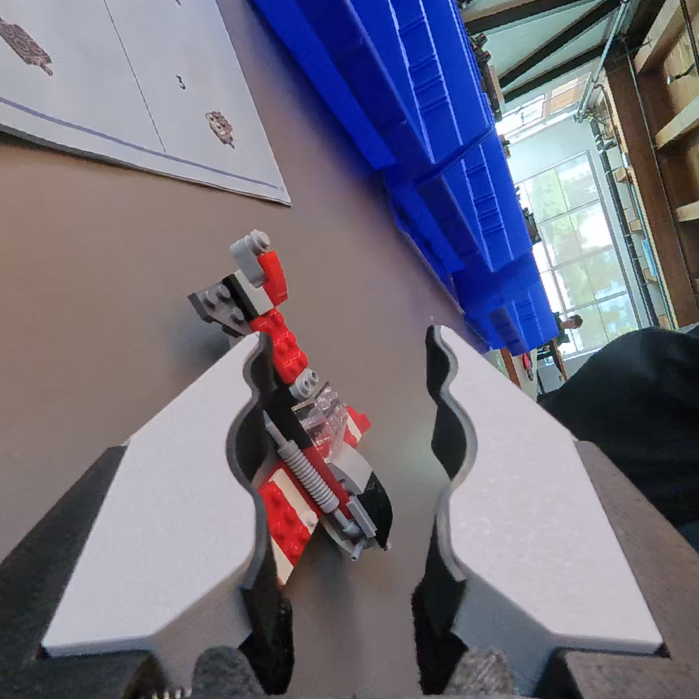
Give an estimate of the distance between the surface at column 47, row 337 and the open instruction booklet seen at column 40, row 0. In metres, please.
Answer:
0.103 m
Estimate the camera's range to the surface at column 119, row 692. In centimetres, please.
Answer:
5.4 cm
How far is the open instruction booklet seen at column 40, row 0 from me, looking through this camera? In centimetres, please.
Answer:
15.5 cm
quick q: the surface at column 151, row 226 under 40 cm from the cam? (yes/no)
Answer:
yes
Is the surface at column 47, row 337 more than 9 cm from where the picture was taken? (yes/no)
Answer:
yes
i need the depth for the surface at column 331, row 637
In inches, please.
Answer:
7.0 in
